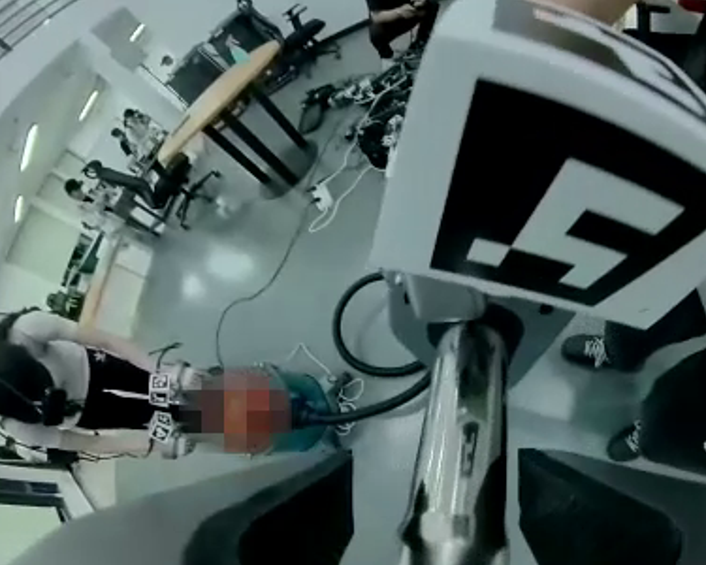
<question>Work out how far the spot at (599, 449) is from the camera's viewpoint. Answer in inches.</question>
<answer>roughly 22.6 inches</answer>
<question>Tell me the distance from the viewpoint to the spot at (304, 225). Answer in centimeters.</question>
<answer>roughly 178.7 centimeters</answer>
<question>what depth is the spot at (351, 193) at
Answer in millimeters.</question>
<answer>roughly 1672 millimeters</answer>
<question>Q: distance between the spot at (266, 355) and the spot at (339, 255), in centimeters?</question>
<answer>roughly 65.7 centimeters</answer>
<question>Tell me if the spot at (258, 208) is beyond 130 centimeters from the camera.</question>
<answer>yes</answer>
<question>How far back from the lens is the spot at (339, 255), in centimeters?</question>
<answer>roughly 151.1 centimeters</answer>
